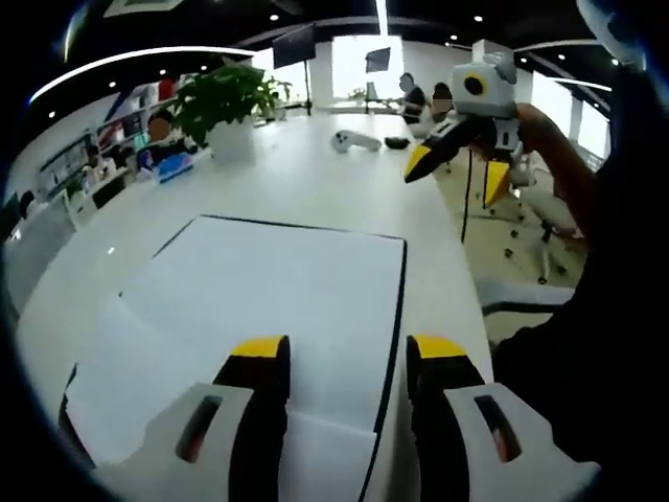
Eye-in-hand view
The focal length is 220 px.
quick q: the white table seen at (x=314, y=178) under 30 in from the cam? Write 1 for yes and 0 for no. 1
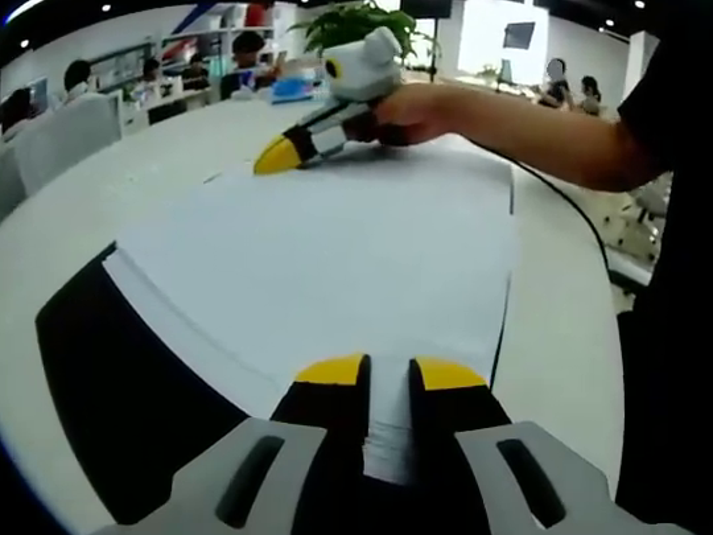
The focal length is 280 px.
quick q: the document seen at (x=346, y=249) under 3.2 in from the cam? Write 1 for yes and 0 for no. 0
